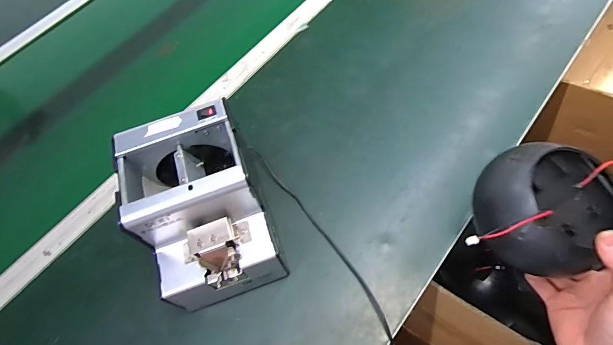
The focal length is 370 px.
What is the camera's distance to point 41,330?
46.6 centimetres

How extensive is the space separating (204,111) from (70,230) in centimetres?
30.5

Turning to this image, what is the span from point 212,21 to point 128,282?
794 millimetres

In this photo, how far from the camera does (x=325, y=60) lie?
1.987 ft

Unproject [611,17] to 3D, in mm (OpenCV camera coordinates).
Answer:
(1289, -653, 1558)

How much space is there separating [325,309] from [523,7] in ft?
1.965

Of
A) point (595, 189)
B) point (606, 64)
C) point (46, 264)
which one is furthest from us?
point (606, 64)

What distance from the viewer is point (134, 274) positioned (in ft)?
1.570

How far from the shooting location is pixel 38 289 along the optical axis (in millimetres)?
500

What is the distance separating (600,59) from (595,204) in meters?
1.496

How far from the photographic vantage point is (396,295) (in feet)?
1.364

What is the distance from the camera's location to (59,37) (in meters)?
0.874

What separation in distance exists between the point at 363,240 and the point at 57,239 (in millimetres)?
430

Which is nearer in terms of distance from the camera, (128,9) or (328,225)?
(328,225)

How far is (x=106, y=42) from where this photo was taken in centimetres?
105.4

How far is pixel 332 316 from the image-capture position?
1.381ft

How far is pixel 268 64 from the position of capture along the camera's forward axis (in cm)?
61.9

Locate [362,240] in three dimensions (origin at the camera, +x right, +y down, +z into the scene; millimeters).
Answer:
(69, 85, 461)

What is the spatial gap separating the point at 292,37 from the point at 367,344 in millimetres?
499

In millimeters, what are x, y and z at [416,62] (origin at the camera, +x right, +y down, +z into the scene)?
(173, -172, 580)

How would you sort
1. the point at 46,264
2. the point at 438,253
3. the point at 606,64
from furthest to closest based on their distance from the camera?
the point at 606,64, the point at 46,264, the point at 438,253

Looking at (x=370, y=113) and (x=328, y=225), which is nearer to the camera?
(x=328, y=225)

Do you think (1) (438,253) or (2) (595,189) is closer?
(2) (595,189)
